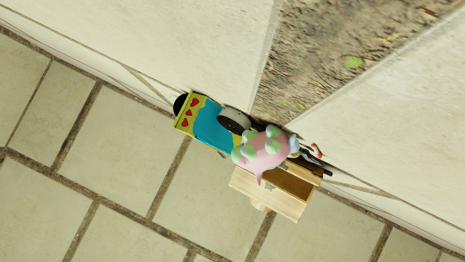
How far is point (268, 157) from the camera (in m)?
0.828
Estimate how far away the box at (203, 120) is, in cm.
98.5
